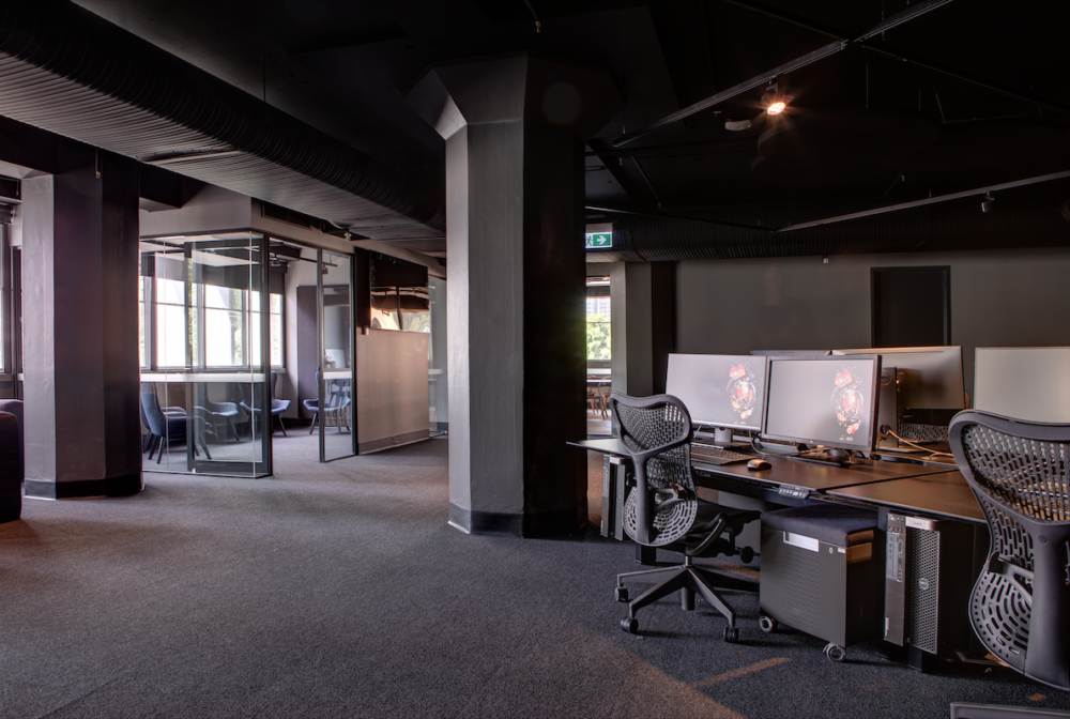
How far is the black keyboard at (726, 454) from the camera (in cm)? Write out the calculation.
Edges: (690, 447), (753, 457)
True size ≈ 35.4 cm
Size in pixels = sqrt((753 - 690)^2 + (457 - 447)^2) = 64 px
Focal length ≈ 610 px
Distance = focal length * true size / size in pixels = 610 * 35.4 / 64 = 337.4 cm
